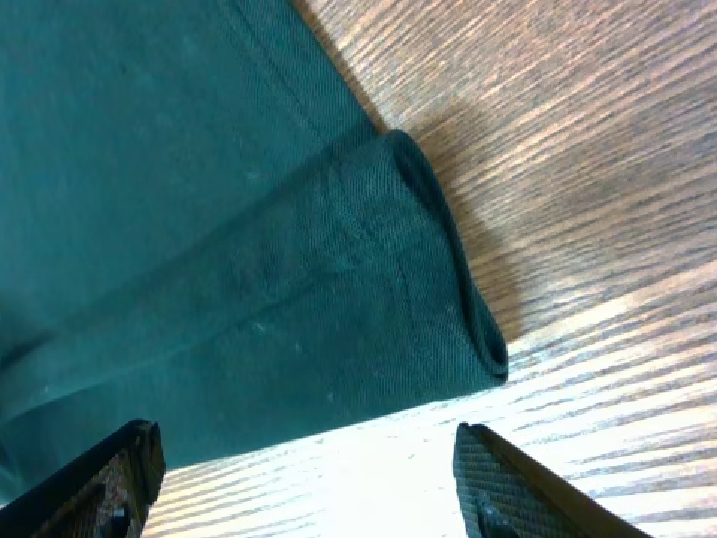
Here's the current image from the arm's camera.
How far do I shift left or right to line up with the cloth at column 148, row 233 (millimetres)?
63 to the left
Please report the up or down distance, in the wrist camera image, between the gripper's pointing line and the cloth at column 148, row 233. I need it in millimetres.
4 up
How much more forward travel do the fingers need to be level with the cloth at column 148, row 233 (millimetres)?
107
